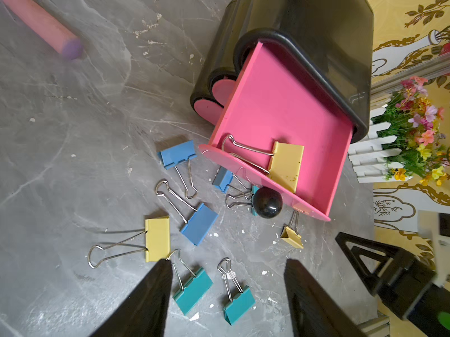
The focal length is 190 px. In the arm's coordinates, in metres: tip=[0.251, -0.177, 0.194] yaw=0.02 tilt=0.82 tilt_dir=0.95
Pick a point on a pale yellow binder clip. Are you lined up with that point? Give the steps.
Pale yellow binder clip: at (290, 235)
Spot straight below the gripper: (150, 225)
Offset right in the image ≈ 0.265 m
Offset up in the image ≈ -0.040 m
Image right, in the arm's axes = (cos(yaw), sin(yaw)) = (cos(0.02), sin(0.02)) = (1.000, 0.020)
Image up, in the arm's axes = (-sin(yaw), cos(yaw)) = (-0.020, 1.000)
Move = offset right × image right + offset up × image up = 0.265 × (1.000, 0.020) + (-0.040) × (-0.020, 1.000) = (0.266, -0.035) m
Target = tip + move = (0.251, -0.177) + (0.266, -0.035) = (0.517, -0.212) m
Length of the move = √(0.266² + (-0.035)²) = 0.268 m
Lined up (within 0.02 m)? 0.268 ≥ 0.02, so no
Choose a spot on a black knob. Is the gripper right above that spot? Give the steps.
Black knob: at (266, 198)
Spot straight below the gripper: (150, 225)
Offset right in the image ≈ 0.083 m
Offset up in the image ≈ 0.031 m
Image right, in the arm's axes = (cos(yaw), sin(yaw)) = (cos(0.02), sin(0.02)) = (1.000, 0.020)
Image up, in the arm's axes = (-sin(yaw), cos(yaw)) = (-0.020, 1.000)
Move = offset right × image right + offset up × image up = 0.083 × (1.000, 0.020) + 0.031 × (-0.020, 1.000) = (0.082, 0.033) m
Target = tip + move = (0.251, -0.177) + (0.082, 0.033) = (0.333, -0.144) m
Length of the move = √(0.082² + 0.033²) = 0.088 m
Lined up (within 0.02 m)? 0.088 ≥ 0.02, so no
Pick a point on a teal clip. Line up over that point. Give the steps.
Teal clip: at (243, 301)
Spot straight below the gripper: (150, 225)
Offset right in the image ≈ 0.145 m
Offset up in the image ≈ -0.120 m
Image right, in the arm's axes = (cos(yaw), sin(yaw)) = (cos(0.02), sin(0.02)) = (1.000, 0.020)
Image up, in the arm's axes = (-sin(yaw), cos(yaw)) = (-0.020, 1.000)
Move = offset right × image right + offset up × image up = 0.145 × (1.000, 0.020) + (-0.120) × (-0.020, 1.000) = (0.147, -0.117) m
Target = tip + move = (0.251, -0.177) + (0.147, -0.117) = (0.398, -0.294) m
Length of the move = √(0.147² + (-0.117)²) = 0.188 m
Lined up before the move (within 0.02 m)? 0.188 ≥ 0.02, so no
